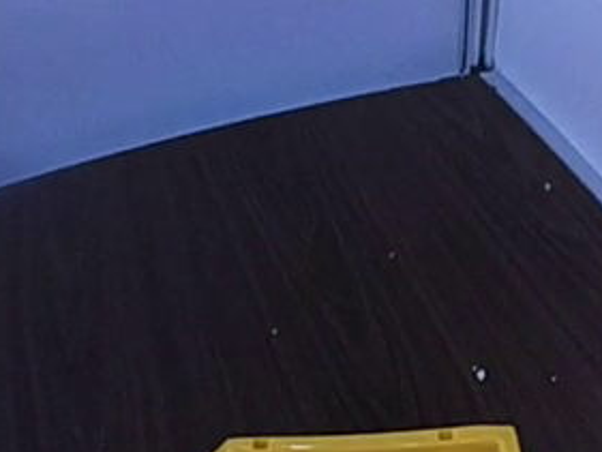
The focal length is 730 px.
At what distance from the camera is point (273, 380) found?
46.1cm

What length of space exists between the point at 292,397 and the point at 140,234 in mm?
213

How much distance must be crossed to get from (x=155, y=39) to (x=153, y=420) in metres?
0.396

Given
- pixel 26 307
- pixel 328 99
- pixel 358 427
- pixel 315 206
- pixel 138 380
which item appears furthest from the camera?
pixel 328 99

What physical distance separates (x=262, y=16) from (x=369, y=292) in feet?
1.107

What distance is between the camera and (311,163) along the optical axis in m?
0.640

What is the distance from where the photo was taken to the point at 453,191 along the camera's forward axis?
59.6 centimetres

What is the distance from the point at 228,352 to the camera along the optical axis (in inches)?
19.01

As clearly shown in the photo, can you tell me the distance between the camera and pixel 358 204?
59.3 centimetres

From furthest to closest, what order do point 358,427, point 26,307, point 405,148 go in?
point 405,148 → point 26,307 → point 358,427

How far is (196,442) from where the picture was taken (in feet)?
1.411

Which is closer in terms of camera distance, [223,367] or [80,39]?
[223,367]

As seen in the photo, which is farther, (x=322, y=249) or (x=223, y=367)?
(x=322, y=249)

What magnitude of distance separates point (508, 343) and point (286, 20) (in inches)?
16.33

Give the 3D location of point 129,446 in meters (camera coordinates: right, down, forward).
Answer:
(-0.109, 0.135, 0.432)

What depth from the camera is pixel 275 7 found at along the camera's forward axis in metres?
0.711

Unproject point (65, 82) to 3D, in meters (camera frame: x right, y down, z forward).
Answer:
(-0.234, -0.145, 0.691)

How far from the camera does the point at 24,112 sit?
2.281 feet

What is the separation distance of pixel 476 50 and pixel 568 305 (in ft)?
1.283

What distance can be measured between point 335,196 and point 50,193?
264 mm

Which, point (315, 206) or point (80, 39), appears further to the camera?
point (80, 39)

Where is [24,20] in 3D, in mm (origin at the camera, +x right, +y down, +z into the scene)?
(-262, -197, 640)

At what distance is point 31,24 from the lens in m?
0.645
